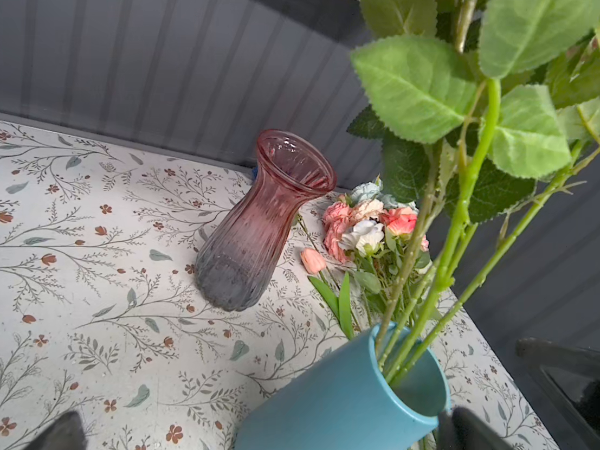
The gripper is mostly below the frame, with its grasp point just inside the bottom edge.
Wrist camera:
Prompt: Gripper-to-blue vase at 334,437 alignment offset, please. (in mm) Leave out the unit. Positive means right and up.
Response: +54, -166

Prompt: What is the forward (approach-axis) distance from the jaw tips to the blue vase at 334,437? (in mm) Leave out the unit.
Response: 113

